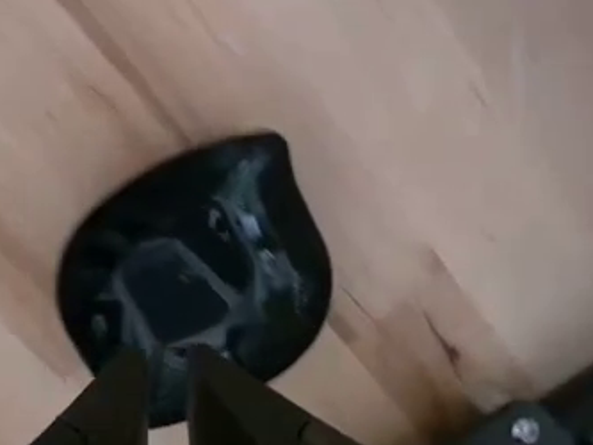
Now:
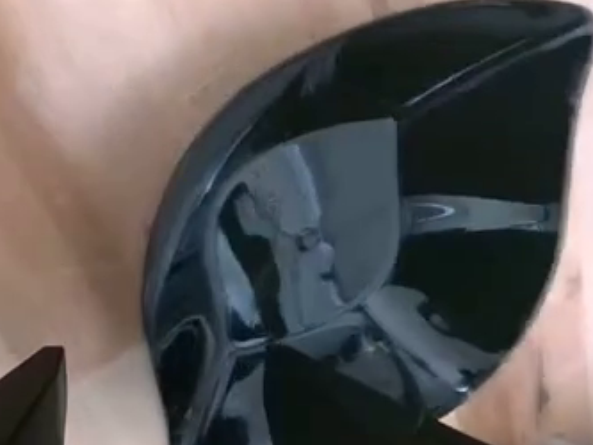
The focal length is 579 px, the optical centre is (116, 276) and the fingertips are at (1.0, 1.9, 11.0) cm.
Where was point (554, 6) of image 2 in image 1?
[257, 139]
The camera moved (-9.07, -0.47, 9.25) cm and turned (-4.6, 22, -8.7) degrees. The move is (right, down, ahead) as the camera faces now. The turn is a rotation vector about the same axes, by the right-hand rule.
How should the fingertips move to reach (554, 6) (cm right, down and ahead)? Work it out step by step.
Match in image 1: (257, 139)
Lens distortion: small
Without the rotation = (257, 139) rotated by (4.6, -22, 8.7) degrees = (55, 99)
Parallax in x = 55 - 554 = -499 px
Pixels from centre = 55 - 116 = -61 px
Depth = (focal length · move right - pixels from centre · move ahead) / parallax = (579 · (-9.07) - (-61) · 9.25) / (-499) = (-5251.53 - (-564.25)) / (-499) = -4687.28 / (-499) = 9.4 cm
Right of the camera = (x - centre x) · depth / focal length = (554 - 116) · 9.4 / 579 = 7.1 cm
Down from the camera = (y - centre y) · depth / focal length = (6 - 276) · 9.4 / 579 = -4.4 cm
Offset = (right, down, depth) - fingertips = (7.1, -4.4, 9.4) - (1.0, 1.9, 11.0) = (6.1, -6.3, -1.6) cm
Would the fingertips close on that exact spot? no
